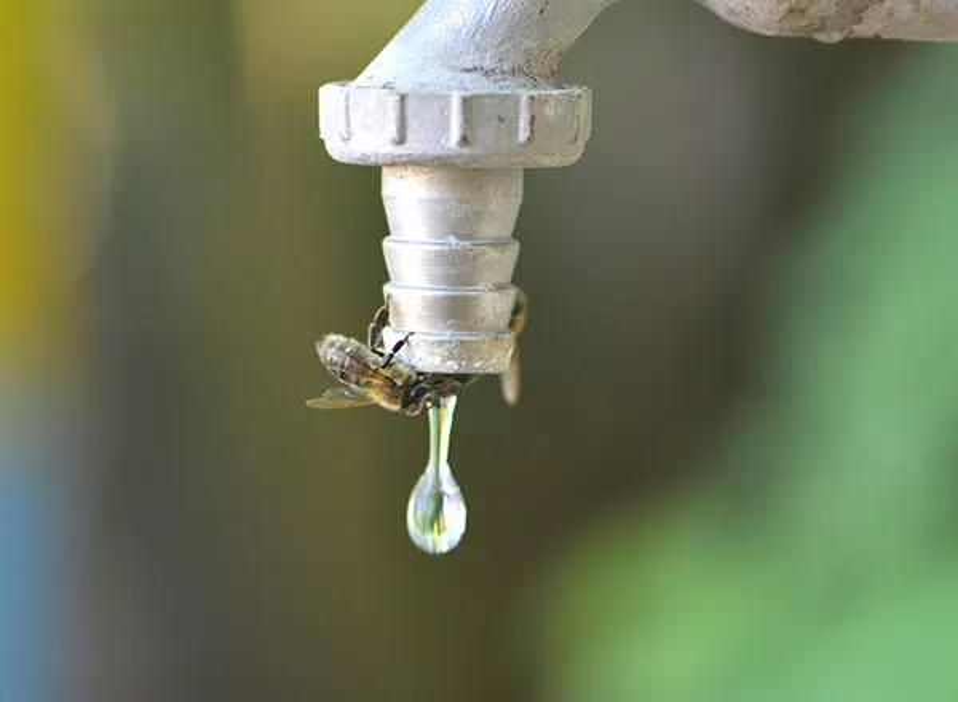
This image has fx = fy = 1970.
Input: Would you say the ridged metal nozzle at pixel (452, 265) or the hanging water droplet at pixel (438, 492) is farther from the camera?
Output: the hanging water droplet
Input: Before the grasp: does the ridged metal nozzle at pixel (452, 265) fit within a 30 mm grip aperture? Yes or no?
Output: yes
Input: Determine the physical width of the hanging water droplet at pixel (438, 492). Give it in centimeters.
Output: approx. 0.5 cm
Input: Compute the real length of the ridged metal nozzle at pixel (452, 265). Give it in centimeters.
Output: approx. 2.0 cm
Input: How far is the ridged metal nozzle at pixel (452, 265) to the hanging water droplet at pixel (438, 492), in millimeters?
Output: approx. 38 mm
